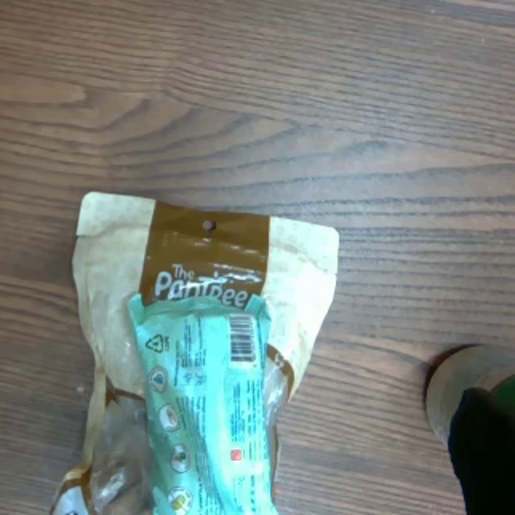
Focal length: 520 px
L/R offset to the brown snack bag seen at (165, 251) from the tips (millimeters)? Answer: Left by 17 mm.
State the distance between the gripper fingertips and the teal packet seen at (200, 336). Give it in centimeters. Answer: About 17.2 cm.
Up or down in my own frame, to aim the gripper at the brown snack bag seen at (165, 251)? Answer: Down.
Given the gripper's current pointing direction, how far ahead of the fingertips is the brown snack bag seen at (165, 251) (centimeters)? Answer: About 18.6 cm.
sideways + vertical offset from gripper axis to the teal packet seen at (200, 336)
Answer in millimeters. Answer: Right by 2 mm, then down by 95 mm.
